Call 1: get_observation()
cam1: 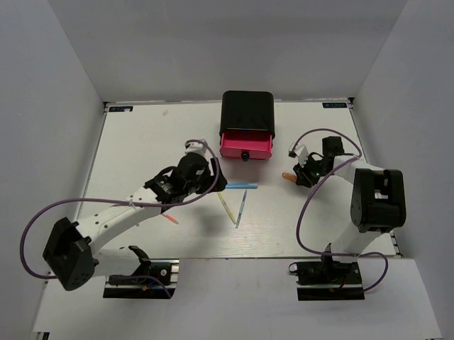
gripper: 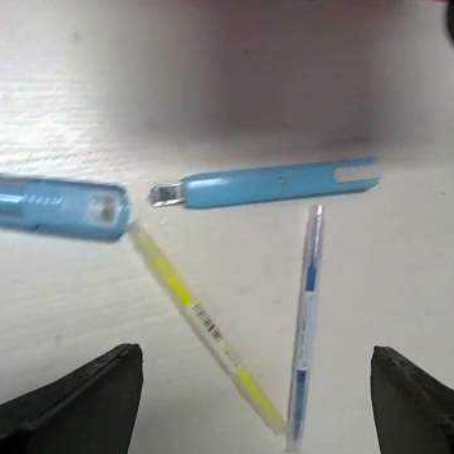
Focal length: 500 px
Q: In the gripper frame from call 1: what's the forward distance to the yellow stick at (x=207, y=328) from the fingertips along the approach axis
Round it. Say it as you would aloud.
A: Three inches
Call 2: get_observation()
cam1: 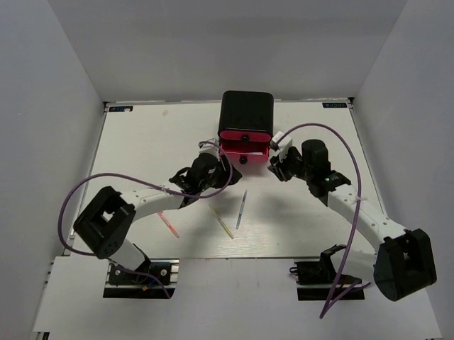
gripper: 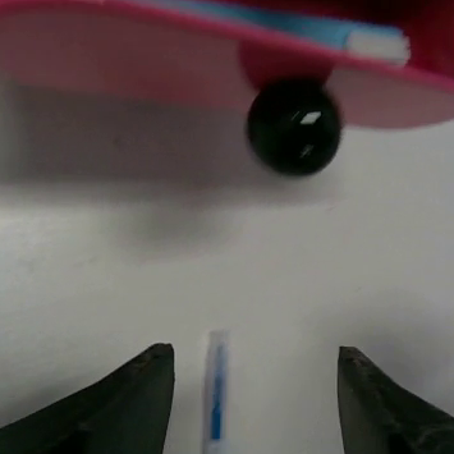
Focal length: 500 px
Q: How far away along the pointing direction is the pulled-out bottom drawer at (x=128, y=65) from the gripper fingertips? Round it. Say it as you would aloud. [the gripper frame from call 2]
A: Two inches
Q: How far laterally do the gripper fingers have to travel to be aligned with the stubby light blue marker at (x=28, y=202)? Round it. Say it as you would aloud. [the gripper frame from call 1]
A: Four inches to the left
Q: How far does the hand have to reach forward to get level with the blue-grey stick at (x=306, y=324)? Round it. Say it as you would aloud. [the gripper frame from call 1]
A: Four inches
